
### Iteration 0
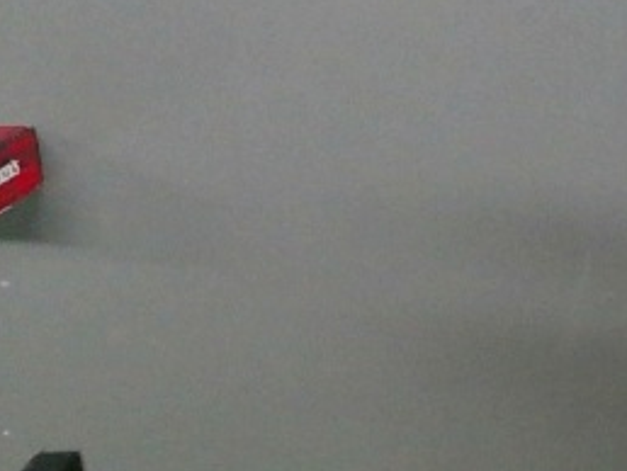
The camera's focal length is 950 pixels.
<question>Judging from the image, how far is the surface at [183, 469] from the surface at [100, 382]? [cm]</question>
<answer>Just about 8 cm.</answer>
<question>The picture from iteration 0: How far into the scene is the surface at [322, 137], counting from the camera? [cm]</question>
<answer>Estimated at 60 cm.</answer>
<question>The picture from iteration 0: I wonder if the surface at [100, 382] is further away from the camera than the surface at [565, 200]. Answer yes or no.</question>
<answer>yes</answer>

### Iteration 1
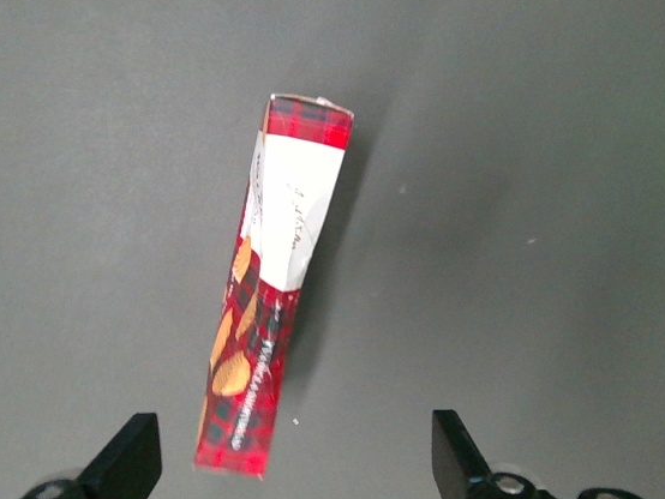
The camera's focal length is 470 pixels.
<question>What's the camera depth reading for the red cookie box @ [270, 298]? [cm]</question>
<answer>The camera is 25 cm from the red cookie box @ [270, 298].</answer>
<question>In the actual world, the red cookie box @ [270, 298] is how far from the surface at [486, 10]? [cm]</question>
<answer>Roughly 25 cm.</answer>
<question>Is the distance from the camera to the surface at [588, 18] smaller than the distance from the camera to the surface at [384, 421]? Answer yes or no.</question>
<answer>yes</answer>

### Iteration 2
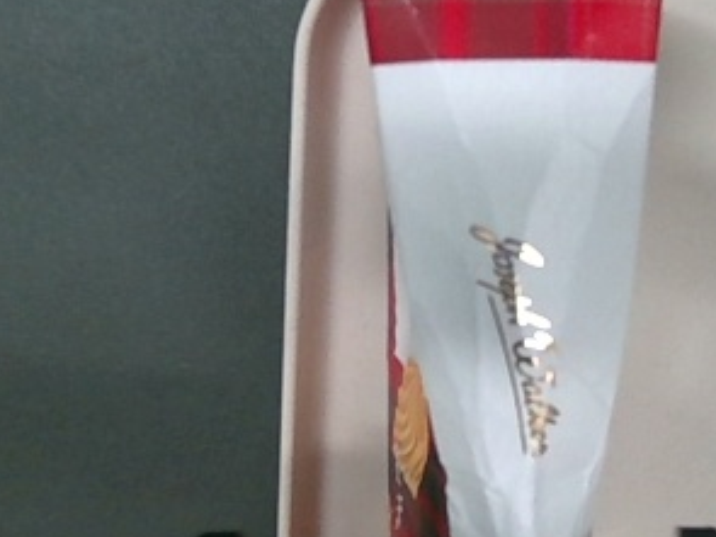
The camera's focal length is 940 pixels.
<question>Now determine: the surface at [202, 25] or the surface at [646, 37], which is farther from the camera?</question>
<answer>Farther: the surface at [202, 25]</answer>
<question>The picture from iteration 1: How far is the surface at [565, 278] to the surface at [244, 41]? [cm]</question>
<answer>I get 31 cm.</answer>
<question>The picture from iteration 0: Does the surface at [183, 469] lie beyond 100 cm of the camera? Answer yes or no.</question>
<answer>no</answer>
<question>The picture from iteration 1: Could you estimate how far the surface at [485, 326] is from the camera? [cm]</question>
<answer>Approximately 39 cm.</answer>
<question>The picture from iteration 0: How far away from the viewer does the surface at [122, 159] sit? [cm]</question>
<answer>Around 62 cm.</answer>
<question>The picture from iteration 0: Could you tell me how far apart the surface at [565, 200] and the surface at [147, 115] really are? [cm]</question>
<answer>Around 27 cm.</answer>
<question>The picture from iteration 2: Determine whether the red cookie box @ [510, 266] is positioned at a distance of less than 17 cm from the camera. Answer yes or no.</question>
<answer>yes</answer>
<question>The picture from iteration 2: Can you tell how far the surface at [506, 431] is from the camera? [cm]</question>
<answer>The depth is 12 cm.</answer>
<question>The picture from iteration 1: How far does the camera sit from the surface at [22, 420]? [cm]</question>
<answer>35 cm.</answer>
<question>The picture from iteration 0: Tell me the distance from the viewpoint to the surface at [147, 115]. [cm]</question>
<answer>About 61 cm.</answer>
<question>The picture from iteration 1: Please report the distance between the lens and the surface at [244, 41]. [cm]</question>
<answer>That's 31 cm.</answer>
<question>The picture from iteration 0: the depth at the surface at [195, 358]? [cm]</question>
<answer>Roughly 66 cm from the viewpoint.</answer>
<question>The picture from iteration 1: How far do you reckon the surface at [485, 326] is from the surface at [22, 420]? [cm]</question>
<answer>Somewhere around 38 cm.</answer>
